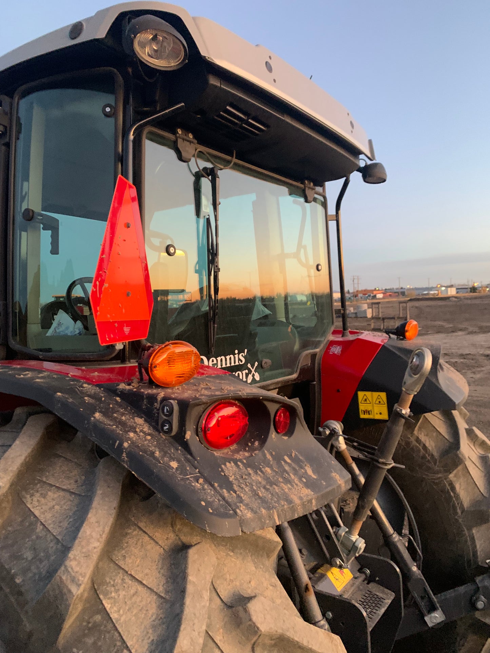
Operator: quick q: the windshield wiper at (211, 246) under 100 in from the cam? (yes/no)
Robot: Yes.
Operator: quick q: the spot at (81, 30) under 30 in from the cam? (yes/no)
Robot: No.
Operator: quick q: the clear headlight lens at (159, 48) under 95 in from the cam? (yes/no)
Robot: Yes.
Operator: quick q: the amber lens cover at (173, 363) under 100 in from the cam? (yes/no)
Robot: Yes.
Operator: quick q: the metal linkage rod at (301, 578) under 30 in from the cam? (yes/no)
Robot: No.
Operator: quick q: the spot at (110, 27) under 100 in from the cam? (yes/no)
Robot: Yes.
